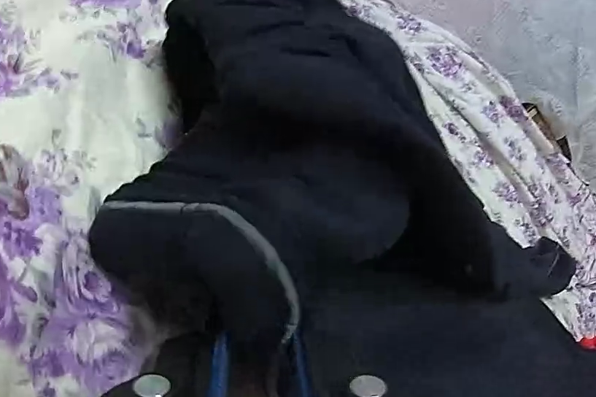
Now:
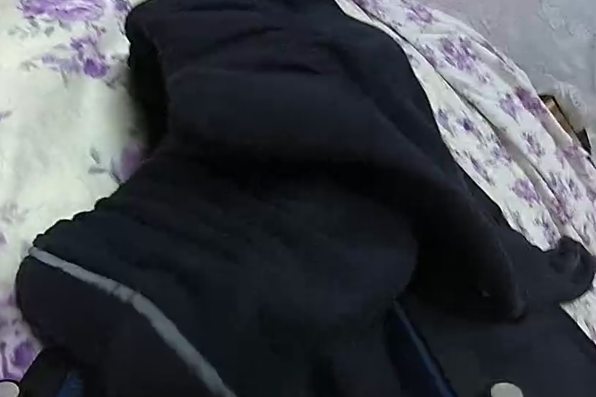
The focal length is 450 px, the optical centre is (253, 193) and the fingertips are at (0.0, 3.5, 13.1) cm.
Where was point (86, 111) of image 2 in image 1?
[131, 85]
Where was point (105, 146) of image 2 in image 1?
[148, 116]
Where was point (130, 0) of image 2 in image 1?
out of view
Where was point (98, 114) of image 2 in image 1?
[140, 89]
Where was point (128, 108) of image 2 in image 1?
[164, 86]
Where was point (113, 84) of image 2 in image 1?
[151, 65]
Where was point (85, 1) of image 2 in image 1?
out of view
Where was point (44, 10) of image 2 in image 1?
out of view
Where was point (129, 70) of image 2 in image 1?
[163, 54]
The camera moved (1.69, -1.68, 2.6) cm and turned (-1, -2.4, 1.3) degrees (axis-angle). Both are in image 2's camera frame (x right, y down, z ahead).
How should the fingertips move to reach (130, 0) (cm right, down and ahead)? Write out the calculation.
In image 1: out of view, so can't triangulate
Estimated depth ≈ 21.8 cm
Right of the camera ≈ -6.6 cm
Down from the camera ≈ -10.3 cm
Offset = (right, down, depth) − fingertips = (-6.6, -10.3, 21.8) − (0.0, 3.5, 13.1) = (-6.6, -13.8, 8.7) cm
Between the fingers? no
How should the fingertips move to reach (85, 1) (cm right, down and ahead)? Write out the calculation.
In image 1: out of view, so can't triangulate
Estimated depth ≈ 19.3 cm
Right of the camera ≈ -8.1 cm
Down from the camera ≈ -9.3 cm
Offset = (right, down, depth) − fingertips = (-8.1, -9.3, 19.3) − (0.0, 3.5, 13.1) = (-8.1, -12.8, 6.2) cm
Between the fingers? no
